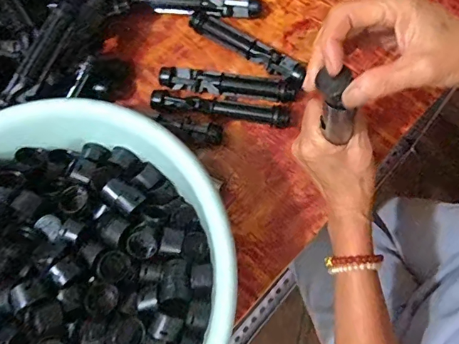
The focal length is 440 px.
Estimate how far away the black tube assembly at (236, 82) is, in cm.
46.8
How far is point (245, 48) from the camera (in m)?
0.47
